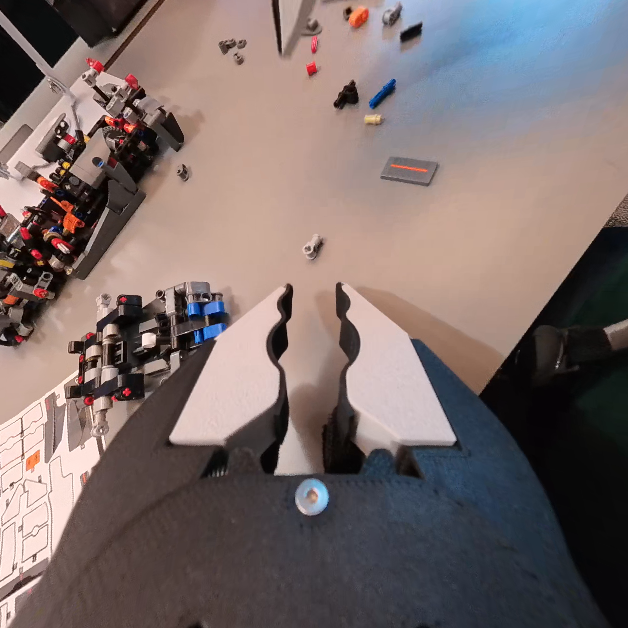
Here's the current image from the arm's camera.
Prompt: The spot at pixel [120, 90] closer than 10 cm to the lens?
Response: No

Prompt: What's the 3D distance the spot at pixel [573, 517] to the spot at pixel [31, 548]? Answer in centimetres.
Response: 31.5 cm

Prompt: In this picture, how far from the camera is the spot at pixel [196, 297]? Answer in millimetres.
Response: 175 mm

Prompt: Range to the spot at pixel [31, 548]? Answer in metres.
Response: 0.182 m

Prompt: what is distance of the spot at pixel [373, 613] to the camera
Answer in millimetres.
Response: 37 mm

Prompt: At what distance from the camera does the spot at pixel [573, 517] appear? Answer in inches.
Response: 3.8 in

